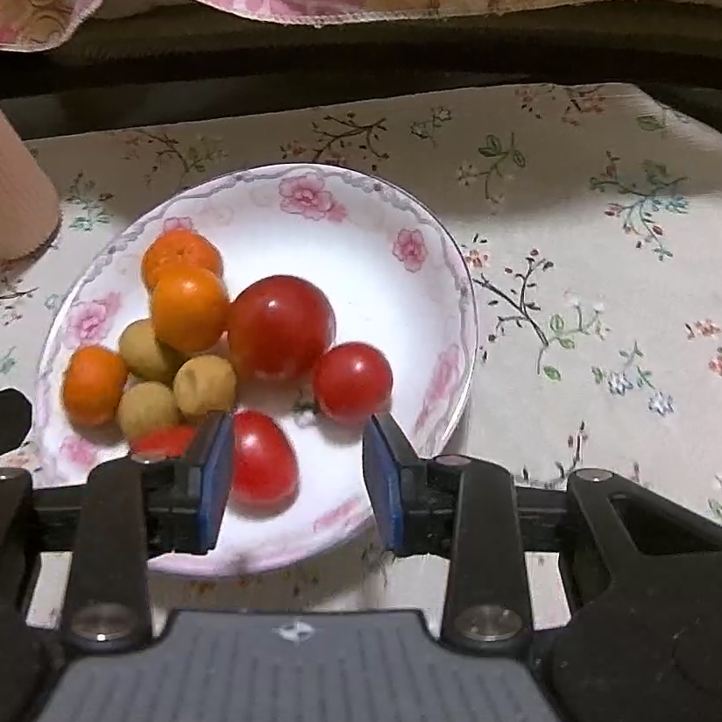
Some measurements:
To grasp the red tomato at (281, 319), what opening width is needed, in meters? ~0.039 meters
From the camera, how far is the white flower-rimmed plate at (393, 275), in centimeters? ~26.8 centimeters
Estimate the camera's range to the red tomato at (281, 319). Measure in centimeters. ~23.7 centimeters
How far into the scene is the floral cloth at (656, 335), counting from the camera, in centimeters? ~22.9 centimeters
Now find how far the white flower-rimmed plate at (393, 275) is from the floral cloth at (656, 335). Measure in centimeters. ~11.1 centimeters
